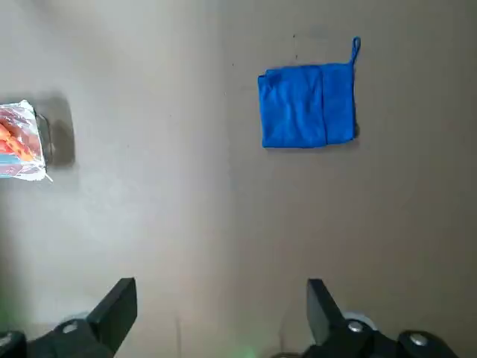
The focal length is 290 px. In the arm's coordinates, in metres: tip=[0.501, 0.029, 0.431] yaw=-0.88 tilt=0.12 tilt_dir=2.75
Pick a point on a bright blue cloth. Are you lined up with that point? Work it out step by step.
Bright blue cloth: pixel (307, 101)
Where the gripper would land: (258, 171)
Offset right in the image ≈ 0.088 m
Offset up in the image ≈ 0.132 m
Image right, in the arm's axes = (cos(yaw), sin(yaw)) = (cos(-0.88), sin(-0.88)) = (0.637, -0.771)
Image up, in the arm's axes = (-sin(yaw), cos(yaw)) = (0.771, 0.637)
Move = offset right * image right + offset up * image up = 0.088 * (0.637, -0.771) + 0.132 * (0.771, 0.637) = (0.158, 0.016) m
Target = tip + move = (0.501, 0.029) + (0.158, 0.016) = (0.659, 0.045) m
Length of the move = sqrt(0.158^2 + 0.016^2) = 0.159 m
Lined up (within 0.02 m)? 0.159 >= 0.02, so no
